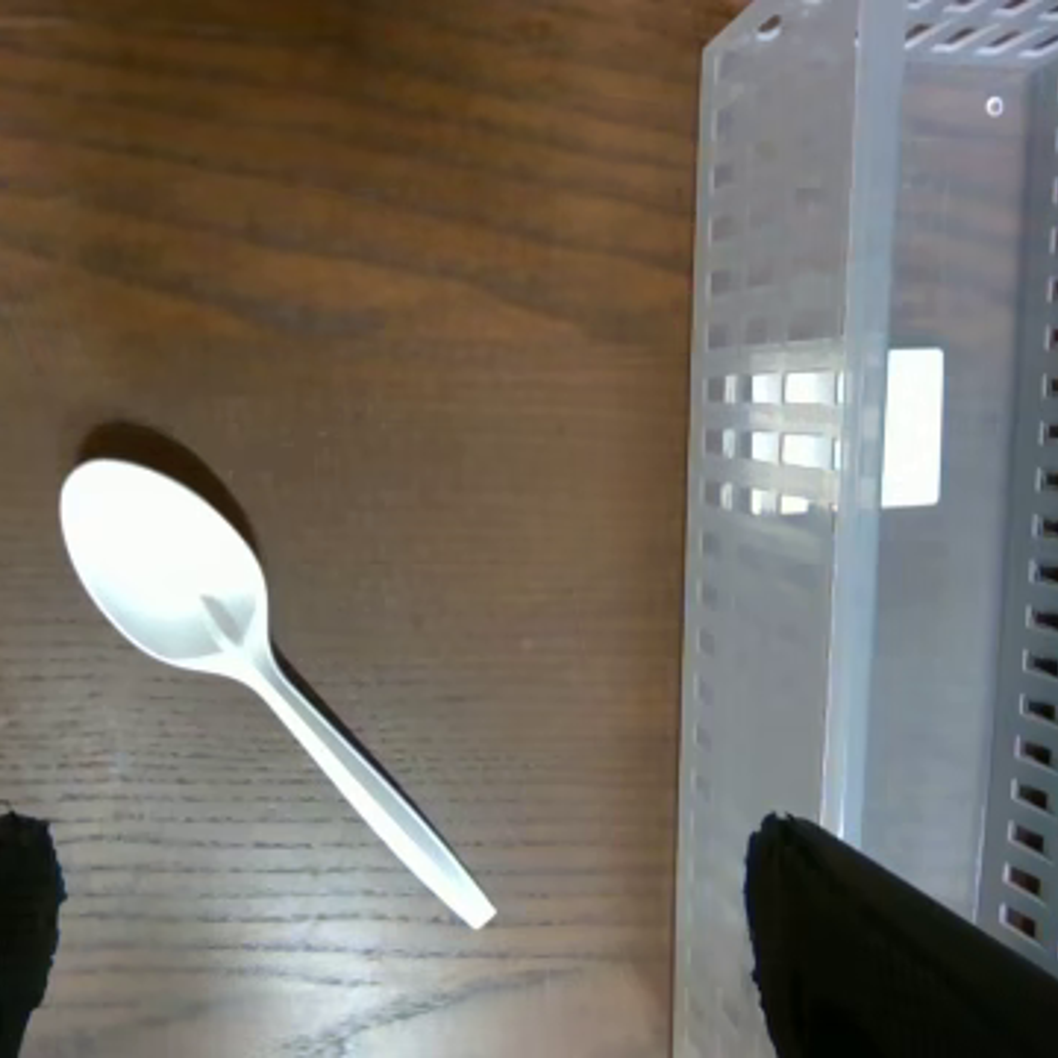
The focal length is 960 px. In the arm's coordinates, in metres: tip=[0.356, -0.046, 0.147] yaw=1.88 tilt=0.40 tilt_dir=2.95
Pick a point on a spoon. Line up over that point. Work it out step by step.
Spoon: at (166, 562)
Spot straight below the gripper: (267, 601)
Gap right in the picture ≈ -0.025 m
Gap up in the picture ≈ 0.010 m
Picture right, in the arm's axes = (cos(yaw), sin(yaw)) = (cos(1.88), sin(1.88)) = (-0.304, 0.953)
Picture up, in the arm's axes = (-sin(yaw), cos(yaw)) = (-0.953, -0.304)
Move = gap right · picture right + gap up · picture up = -0.025 · (-0.304, 0.953) + 0.010 · (-0.953, -0.304) = (-0.002, -0.027) m
Goal = tip + move = (0.356, -0.046) + (-0.002, -0.027) = (0.354, -0.073) m
Length of the move = √((-0.002)² + (-0.027)²) = 0.027 m
Lined up before moving (within 0.02 m)? 0.027 ≥ 0.02, so no
